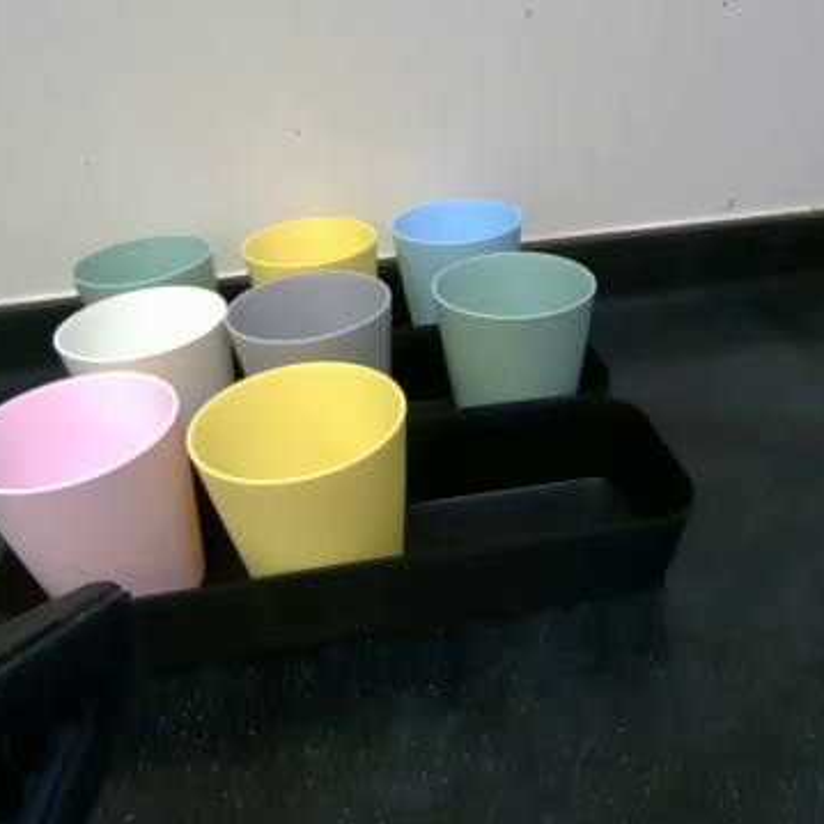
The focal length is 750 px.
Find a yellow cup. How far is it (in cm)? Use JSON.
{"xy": [294, 439], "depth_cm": 28.7}
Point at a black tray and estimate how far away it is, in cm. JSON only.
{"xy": [545, 480], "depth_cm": 35.1}
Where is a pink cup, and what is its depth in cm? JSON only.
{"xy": [90, 515], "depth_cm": 24.0}
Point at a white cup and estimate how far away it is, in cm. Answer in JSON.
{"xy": [177, 311], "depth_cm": 35.5}
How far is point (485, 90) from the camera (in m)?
0.45
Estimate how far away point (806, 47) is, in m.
0.47
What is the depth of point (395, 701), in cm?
25.9
